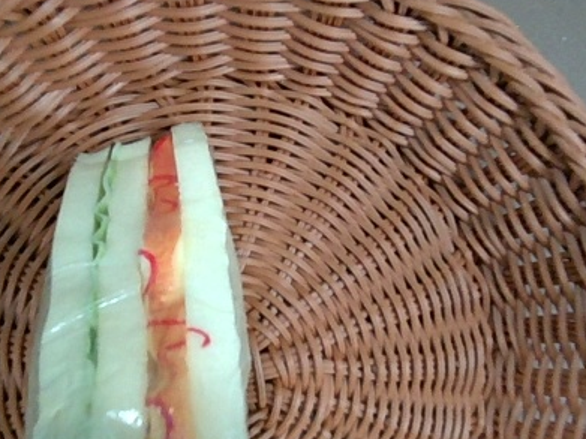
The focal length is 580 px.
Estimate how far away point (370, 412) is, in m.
0.219
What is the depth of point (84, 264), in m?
0.161
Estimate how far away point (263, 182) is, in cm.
21.6
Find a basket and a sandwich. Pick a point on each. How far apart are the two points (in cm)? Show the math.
Basket: at (430, 206), depth ≈ 22.2 cm
Sandwich: at (147, 414), depth ≈ 12.7 cm
Gap in the image plane ≈ 11.1 cm
Depth gap = 22.2 − 12.7 = 9.5 cm
Straight-line distance = √(gap in the image plane² + depth gap²) = √(11.1² + 9.5²) = 14.6 cm
